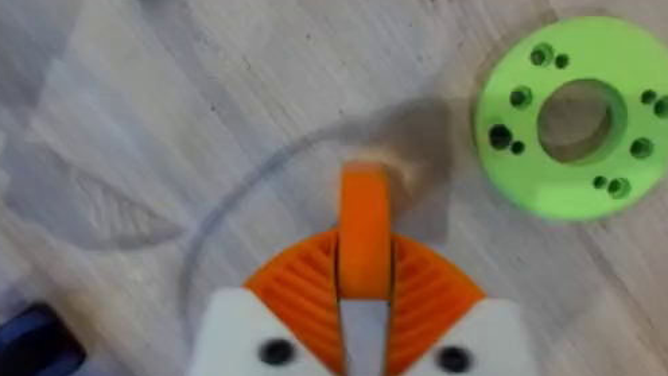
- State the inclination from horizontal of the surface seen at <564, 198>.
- roughly 1 deg
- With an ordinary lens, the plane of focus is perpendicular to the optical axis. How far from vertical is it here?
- roughly 77 deg
